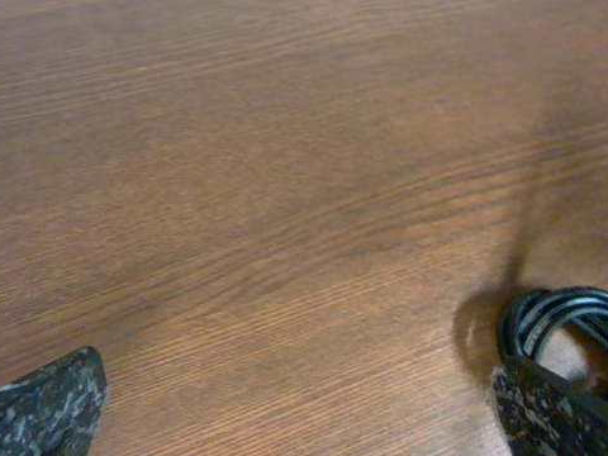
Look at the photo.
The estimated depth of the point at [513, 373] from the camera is 3.6 inches.
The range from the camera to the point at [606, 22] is 13.8 inches.
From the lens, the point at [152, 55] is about 12.2 inches away.
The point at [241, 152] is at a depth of 10.9 inches.
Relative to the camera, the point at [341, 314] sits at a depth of 9.3 inches.
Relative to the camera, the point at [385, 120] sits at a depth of 11.6 inches.
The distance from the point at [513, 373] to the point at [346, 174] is 7.7 inches.
